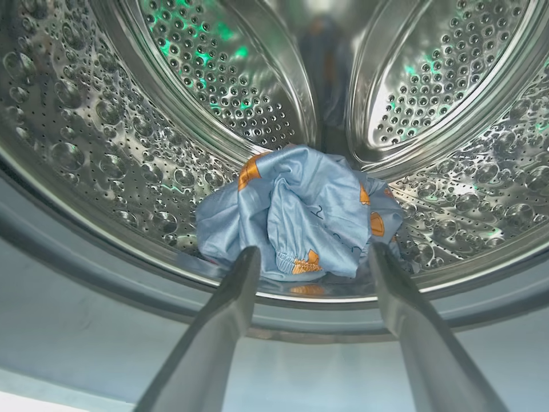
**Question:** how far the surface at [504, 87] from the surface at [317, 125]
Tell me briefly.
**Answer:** 22.8cm or so.

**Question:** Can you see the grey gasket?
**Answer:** Yes

